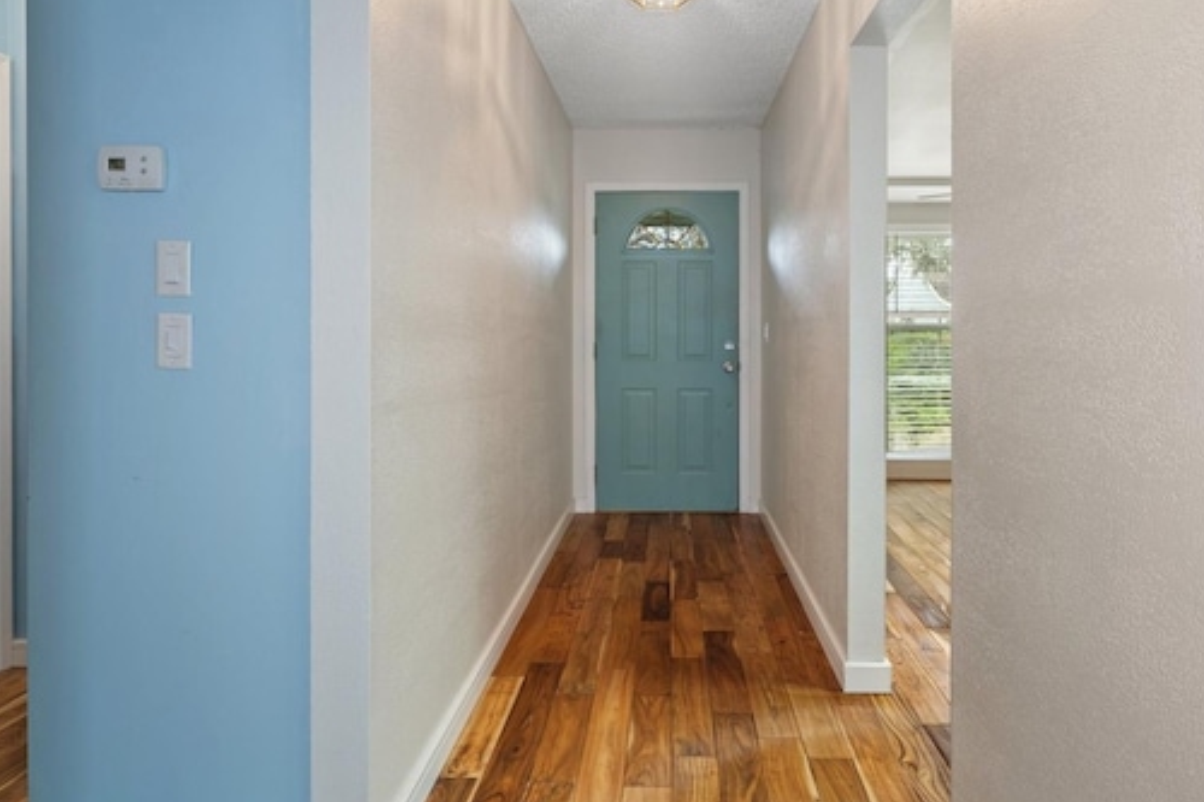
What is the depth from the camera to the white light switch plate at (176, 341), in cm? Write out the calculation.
Opposite edges: (175, 312), (175, 370)
True size parallel to the image plane: about 11.8 cm
Apparent size = 370 - 312 = 58 px
Focal length: about 800 px
Depth = focal length * true size / apparent size = 800 * 11.8 / 58 = 162.8 cm
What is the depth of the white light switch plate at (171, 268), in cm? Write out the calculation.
Opposite edges: (174, 240), (173, 297)
True size parallel to the image plane: about 11.7 cm
Apparent size = sqrt((174 - 173)^2 + (297 - 240)^2) = 57 px
Depth = focal length * true size / apparent size = 800 * 11.7 / 57 = 164.2 cm
